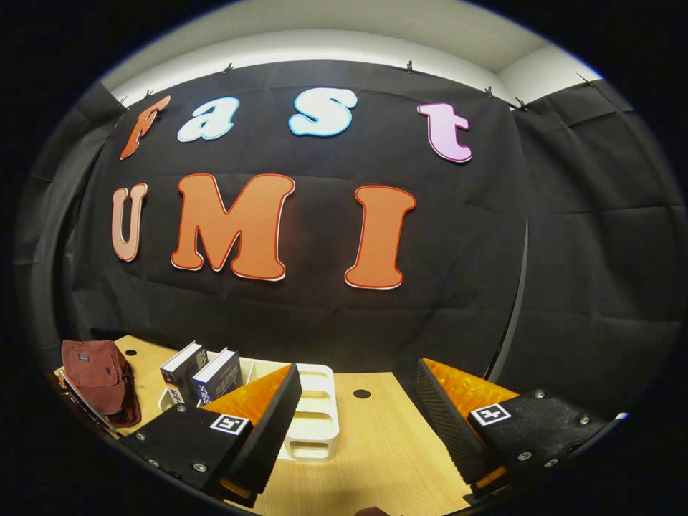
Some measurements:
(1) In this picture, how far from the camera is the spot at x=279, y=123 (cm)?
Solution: 53.9
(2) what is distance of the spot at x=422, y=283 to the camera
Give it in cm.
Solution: 63.4
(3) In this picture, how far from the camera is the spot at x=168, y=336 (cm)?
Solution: 61.5
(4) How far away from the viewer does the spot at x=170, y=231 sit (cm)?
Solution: 53.7
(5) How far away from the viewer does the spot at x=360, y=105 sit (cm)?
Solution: 55.3
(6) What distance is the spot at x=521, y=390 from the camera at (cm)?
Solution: 52.9
